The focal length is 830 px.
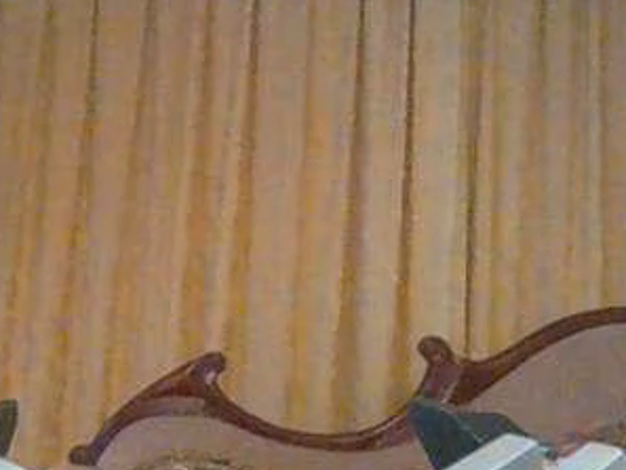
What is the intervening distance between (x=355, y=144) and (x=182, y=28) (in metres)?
0.68

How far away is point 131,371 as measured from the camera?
2592mm

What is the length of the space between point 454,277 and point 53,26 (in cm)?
152.4

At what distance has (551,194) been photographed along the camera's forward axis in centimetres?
283.7

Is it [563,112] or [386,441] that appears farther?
[563,112]

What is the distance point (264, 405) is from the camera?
261.2 centimetres

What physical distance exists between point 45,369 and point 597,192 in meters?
1.85

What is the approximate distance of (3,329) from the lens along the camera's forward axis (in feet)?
8.38

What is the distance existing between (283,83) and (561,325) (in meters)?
1.12

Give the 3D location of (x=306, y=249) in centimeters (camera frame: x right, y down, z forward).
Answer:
(-2.8, 4.6, 267.9)

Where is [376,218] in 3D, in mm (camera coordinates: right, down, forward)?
(189, -54, 2689)

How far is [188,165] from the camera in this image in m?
2.64

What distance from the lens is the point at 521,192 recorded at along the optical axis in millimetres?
2823

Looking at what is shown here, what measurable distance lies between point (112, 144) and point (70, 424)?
0.91 meters

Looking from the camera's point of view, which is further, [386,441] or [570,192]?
[570,192]

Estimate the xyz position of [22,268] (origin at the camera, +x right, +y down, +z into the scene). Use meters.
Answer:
(-0.937, 0.110, 2.573)

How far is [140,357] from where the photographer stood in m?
2.59

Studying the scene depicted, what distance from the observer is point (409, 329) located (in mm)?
2670

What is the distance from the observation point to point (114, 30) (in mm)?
2657

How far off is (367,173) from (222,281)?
57.5 centimetres
